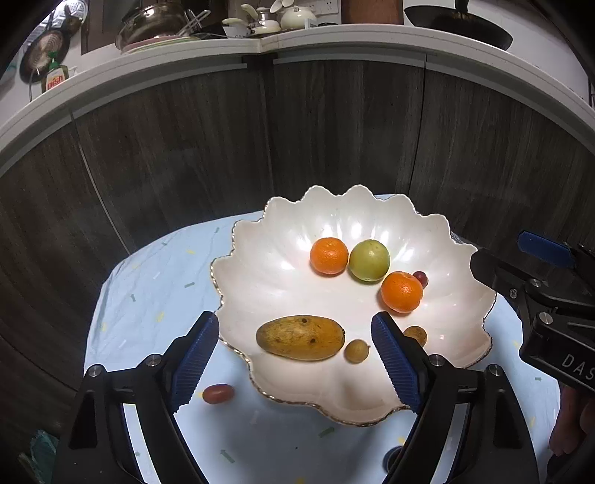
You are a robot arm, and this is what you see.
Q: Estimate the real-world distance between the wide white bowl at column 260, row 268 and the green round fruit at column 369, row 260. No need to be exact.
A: About 5 in
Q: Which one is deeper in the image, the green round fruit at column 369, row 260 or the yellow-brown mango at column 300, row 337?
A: The green round fruit
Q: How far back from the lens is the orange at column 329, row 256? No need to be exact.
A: About 10 in
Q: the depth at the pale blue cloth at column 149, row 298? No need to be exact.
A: About 10 in
